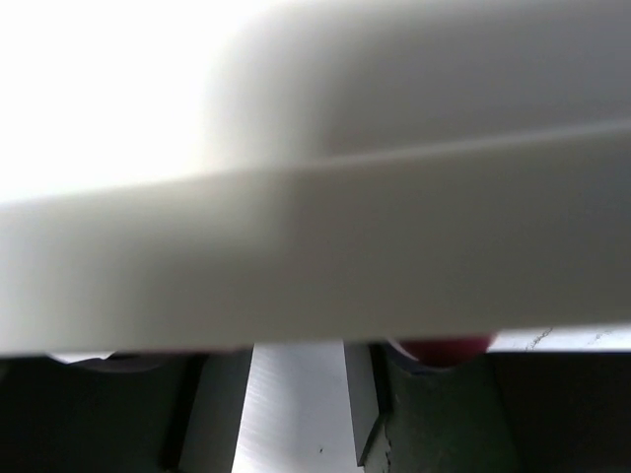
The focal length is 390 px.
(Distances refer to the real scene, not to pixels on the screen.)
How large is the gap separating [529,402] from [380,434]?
40mm

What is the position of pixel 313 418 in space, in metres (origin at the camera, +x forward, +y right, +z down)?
(0.176, -0.001, 0.080)

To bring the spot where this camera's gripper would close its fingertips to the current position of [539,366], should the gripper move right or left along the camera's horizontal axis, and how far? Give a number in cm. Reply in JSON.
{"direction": "right", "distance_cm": 2.6}

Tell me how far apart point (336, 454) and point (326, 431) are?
0.011m

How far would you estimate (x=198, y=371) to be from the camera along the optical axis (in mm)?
74

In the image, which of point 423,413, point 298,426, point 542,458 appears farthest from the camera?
point 298,426

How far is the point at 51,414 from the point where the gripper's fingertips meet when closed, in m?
0.113

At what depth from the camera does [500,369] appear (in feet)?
0.108

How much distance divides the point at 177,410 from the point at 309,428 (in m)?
0.127

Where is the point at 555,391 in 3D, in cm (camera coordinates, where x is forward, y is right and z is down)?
(3.2, 2.0, 1.2)

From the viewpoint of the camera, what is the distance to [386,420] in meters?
0.059

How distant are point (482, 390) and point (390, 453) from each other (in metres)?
0.041

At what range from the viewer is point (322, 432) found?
174 millimetres

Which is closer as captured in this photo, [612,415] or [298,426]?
[612,415]

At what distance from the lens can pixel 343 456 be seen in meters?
0.171

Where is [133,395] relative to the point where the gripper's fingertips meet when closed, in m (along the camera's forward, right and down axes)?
(-0.101, -0.017, 0.003)

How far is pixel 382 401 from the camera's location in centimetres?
6.2

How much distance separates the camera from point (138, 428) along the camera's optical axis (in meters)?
0.056

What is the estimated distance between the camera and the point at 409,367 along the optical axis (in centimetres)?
6.4

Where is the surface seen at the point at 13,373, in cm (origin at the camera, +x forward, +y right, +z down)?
(3.4, -2.7, 1.2)

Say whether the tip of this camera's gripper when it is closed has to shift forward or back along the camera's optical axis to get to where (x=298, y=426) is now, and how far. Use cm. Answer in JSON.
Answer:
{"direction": "forward", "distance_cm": 2.7}

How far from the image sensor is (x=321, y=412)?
0.175 meters

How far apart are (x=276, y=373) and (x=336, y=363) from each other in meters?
0.029

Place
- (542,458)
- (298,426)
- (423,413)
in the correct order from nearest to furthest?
(542,458)
(423,413)
(298,426)

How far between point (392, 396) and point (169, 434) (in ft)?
0.121

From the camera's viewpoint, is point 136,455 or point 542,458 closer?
point 542,458
